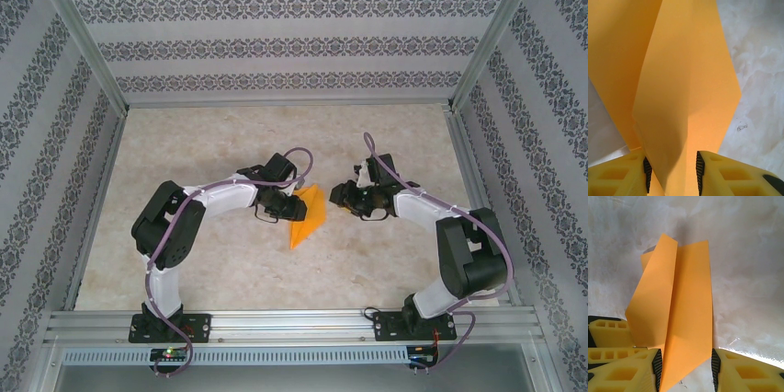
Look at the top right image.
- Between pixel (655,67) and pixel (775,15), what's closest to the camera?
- Pixel (655,67), I think.
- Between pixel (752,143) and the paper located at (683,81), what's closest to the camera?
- The nearer one is the paper located at (683,81).
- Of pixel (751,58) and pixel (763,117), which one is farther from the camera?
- Pixel (763,117) lies farther out.
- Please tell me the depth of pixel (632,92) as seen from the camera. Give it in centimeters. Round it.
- Around 10 centimetres.
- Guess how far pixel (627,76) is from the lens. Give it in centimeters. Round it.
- Its depth is about 9 centimetres.
